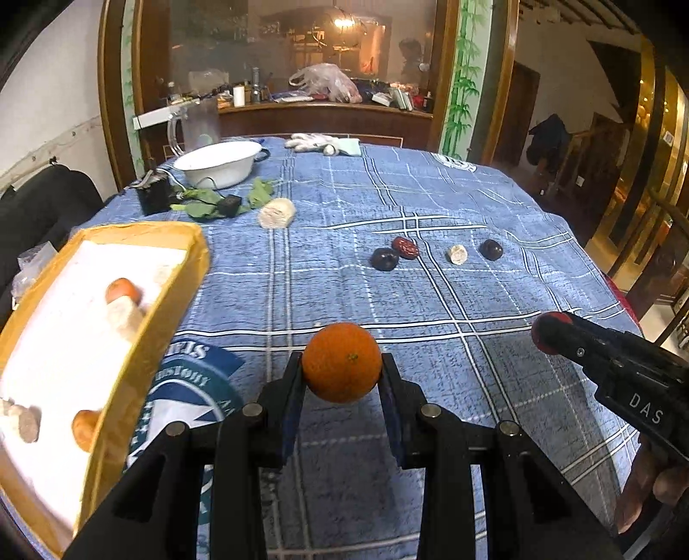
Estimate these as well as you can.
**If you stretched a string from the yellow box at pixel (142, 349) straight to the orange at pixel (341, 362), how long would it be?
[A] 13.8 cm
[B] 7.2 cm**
[A]

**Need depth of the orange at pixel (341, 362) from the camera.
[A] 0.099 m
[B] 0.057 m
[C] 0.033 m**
[A]

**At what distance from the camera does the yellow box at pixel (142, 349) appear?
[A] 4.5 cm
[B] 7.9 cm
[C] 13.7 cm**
[C]

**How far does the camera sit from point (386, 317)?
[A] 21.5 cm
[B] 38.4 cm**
[A]

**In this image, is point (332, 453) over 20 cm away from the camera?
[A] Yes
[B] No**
[B]

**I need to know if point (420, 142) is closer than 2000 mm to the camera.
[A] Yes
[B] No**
[A]

